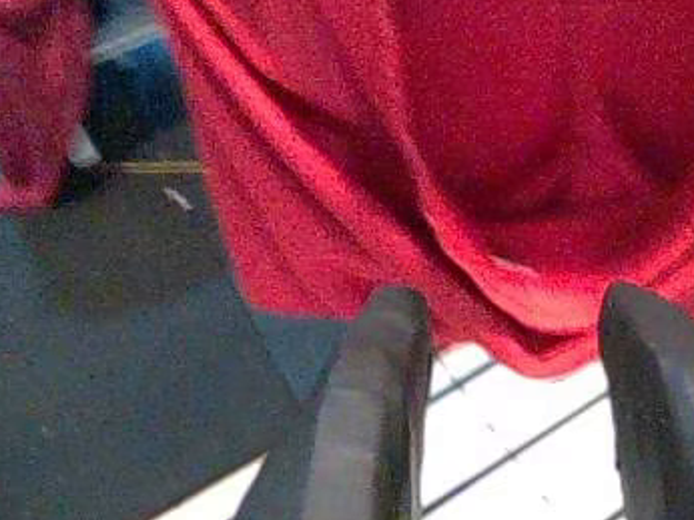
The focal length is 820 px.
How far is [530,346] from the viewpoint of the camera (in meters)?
0.392

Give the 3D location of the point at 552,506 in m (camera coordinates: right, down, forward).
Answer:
(0.220, 0.263, 0.869)

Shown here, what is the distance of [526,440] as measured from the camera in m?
0.922

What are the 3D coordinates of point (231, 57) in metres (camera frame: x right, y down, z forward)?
(-0.050, -0.090, 0.366)

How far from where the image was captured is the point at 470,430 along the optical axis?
0.951 m

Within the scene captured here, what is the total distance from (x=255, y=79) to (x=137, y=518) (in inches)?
29.49

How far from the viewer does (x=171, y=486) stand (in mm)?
1001

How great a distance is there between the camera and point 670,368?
2.97 inches

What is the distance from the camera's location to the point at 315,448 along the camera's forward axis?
6.9 centimetres

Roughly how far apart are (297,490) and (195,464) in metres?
0.985

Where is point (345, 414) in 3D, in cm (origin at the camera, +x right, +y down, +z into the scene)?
(0.0, 1.3, 7.3)

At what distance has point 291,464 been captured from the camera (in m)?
0.070

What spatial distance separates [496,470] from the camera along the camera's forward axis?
909 millimetres

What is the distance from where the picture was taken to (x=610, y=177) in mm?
382
